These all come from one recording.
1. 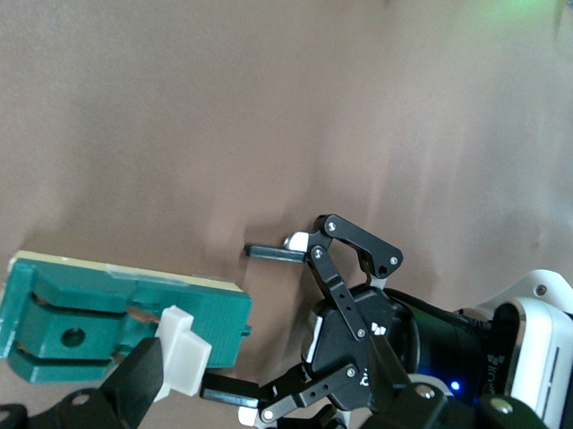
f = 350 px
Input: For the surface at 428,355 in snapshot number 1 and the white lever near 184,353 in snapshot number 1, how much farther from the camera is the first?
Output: 5.5 cm
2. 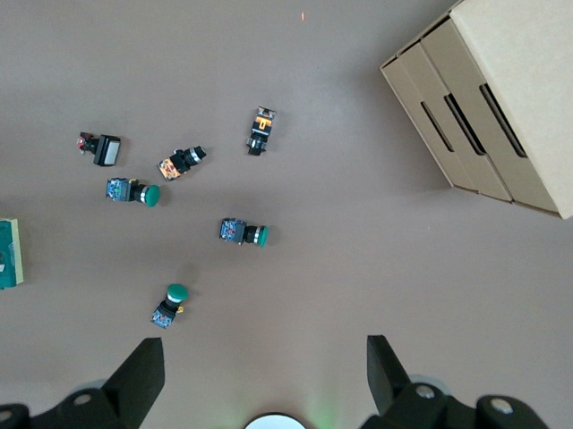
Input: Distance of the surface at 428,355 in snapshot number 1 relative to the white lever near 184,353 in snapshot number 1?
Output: 14.1 cm
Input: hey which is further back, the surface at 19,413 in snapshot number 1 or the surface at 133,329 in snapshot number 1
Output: the surface at 133,329 in snapshot number 1
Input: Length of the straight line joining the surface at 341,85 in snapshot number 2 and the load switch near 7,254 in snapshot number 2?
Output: 64.3 cm
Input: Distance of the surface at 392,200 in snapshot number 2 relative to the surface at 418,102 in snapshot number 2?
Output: 17.4 cm
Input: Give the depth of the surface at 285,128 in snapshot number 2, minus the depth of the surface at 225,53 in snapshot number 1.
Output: 37.3 cm
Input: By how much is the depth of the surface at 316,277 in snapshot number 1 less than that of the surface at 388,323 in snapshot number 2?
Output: 43.4 cm
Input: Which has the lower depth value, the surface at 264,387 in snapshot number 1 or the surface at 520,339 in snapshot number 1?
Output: the surface at 520,339 in snapshot number 1
